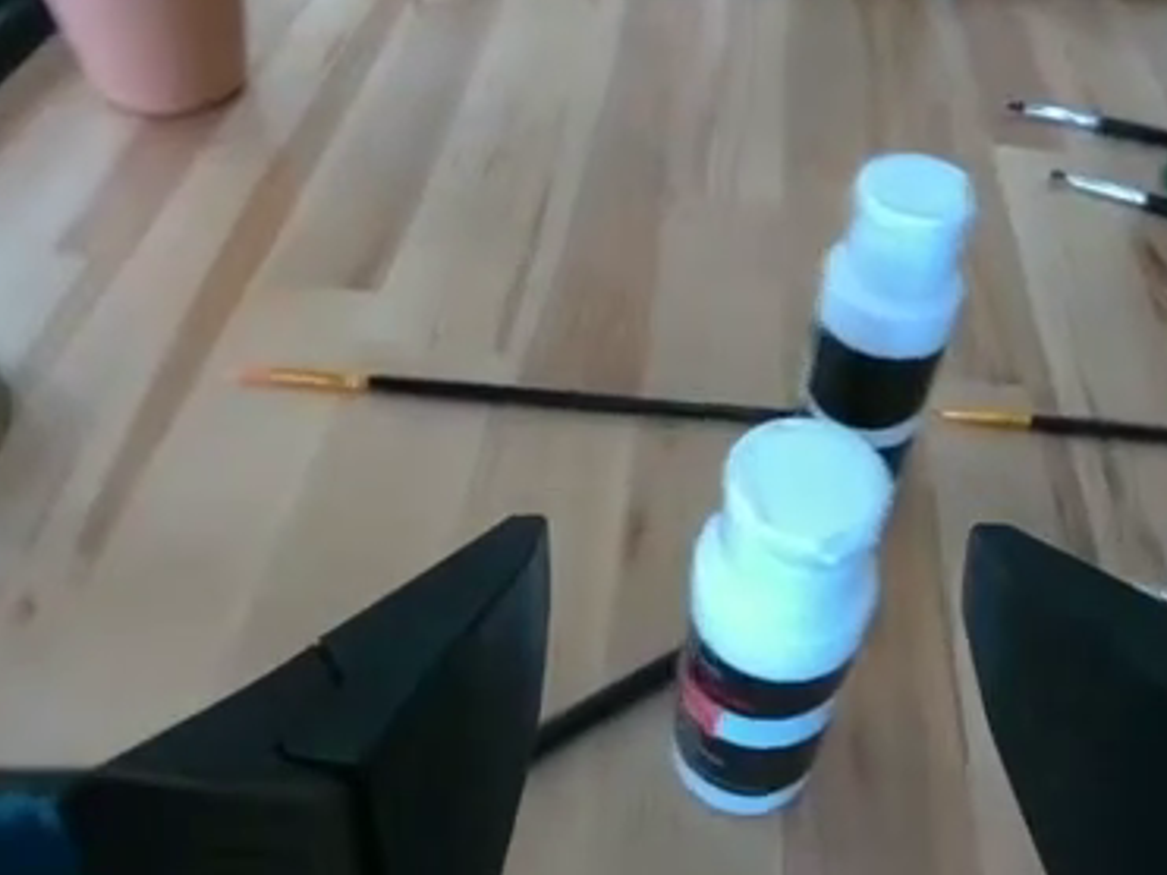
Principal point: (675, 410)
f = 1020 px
Q1. Where in 3D space is the small white-capped paint bottle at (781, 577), relative to the camera? Use the camera axes x forward, y right, z down and give the answer in millimetres.
A1. (165, 18, 27)

